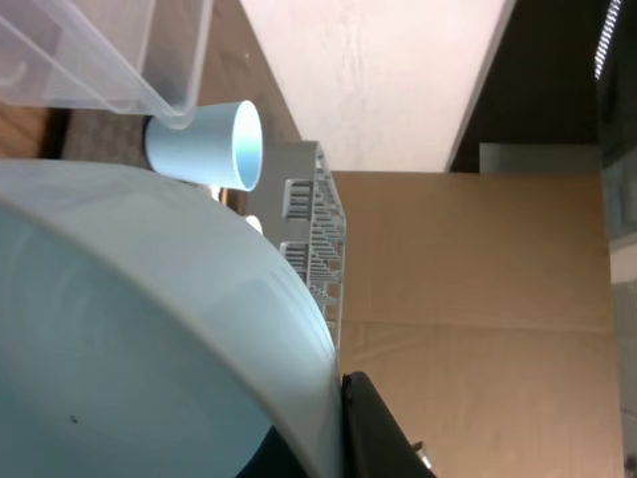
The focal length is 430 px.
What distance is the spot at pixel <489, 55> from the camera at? 682 mm
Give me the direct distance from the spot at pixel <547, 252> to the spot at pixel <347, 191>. 543 mm
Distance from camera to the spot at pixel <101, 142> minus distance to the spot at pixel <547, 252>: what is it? -759 mm
